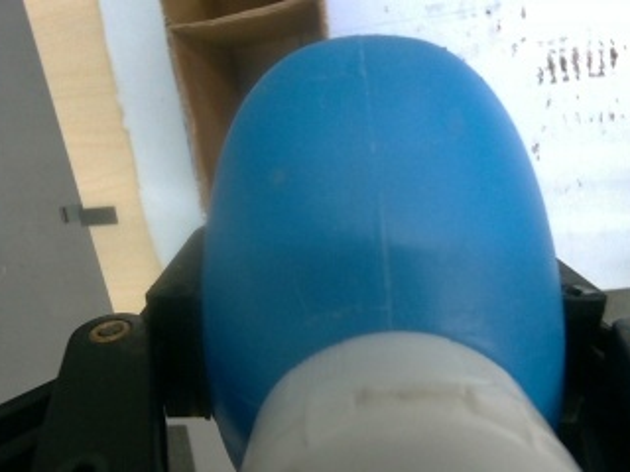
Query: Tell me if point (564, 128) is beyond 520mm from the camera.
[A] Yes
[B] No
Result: [B]
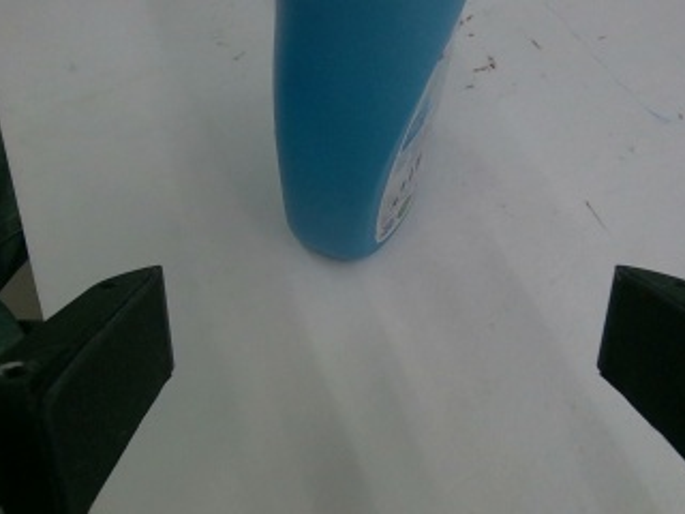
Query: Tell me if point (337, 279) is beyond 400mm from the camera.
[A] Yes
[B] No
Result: [B]
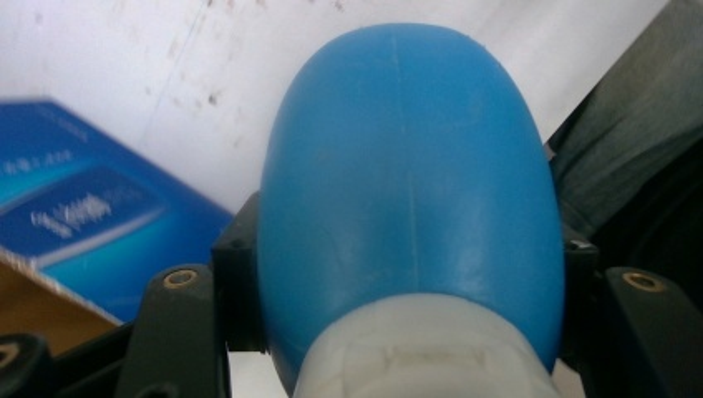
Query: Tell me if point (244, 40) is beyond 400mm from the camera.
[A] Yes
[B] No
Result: [B]
